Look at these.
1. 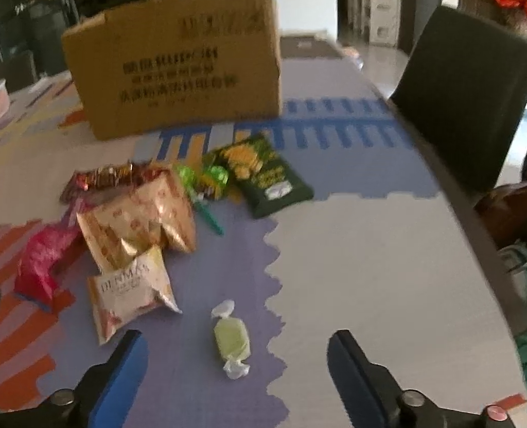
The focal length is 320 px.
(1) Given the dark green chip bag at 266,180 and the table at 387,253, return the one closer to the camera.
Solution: The table is the nearer one.
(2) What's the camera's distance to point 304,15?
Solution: The depth is 127.8 cm.
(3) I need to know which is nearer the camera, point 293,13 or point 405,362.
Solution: Point 405,362, by the look of it.
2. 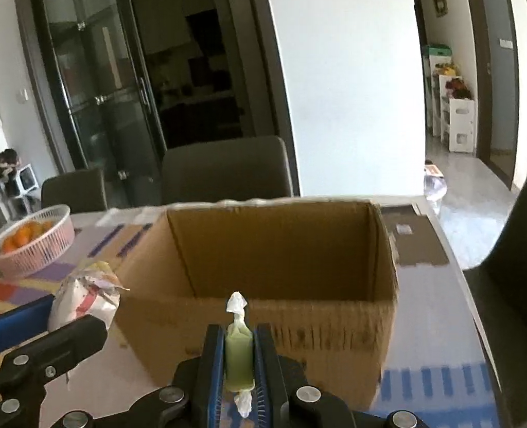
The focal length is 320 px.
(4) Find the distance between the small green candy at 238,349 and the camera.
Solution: It's about 10.6 cm away.
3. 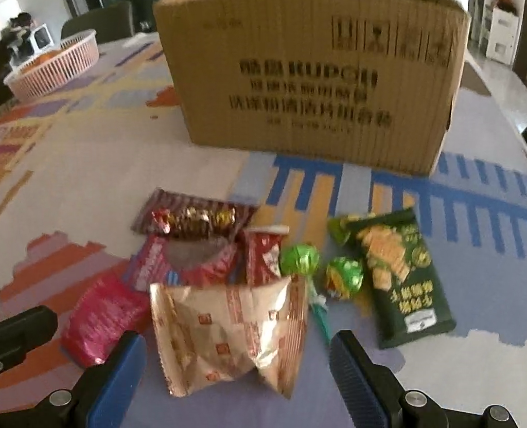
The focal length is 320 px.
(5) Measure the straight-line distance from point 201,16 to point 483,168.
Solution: They're about 28.6 cm apart.
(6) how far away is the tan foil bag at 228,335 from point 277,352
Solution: Straight line: 2.6 cm.
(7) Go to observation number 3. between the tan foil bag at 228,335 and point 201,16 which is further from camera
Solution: Point 201,16 is the farther one.
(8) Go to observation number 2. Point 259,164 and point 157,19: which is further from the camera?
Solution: Point 157,19 is further.
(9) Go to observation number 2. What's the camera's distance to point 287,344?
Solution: Around 20.9 cm.
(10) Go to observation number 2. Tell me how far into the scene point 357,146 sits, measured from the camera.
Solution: 134.0 cm or so.
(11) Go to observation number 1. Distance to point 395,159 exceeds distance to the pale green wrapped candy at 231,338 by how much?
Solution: 12.8 cm behind.
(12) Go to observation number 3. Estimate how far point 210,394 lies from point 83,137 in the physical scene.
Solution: About 36.4 cm apart.
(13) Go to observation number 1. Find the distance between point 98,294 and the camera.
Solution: 17.7 cm.
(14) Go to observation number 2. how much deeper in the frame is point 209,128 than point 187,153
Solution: Around 240.9 cm, I think.
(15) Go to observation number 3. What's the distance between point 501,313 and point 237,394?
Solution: The distance is about 18.6 cm.
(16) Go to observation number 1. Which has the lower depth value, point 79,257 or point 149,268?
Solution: That would be point 149,268.
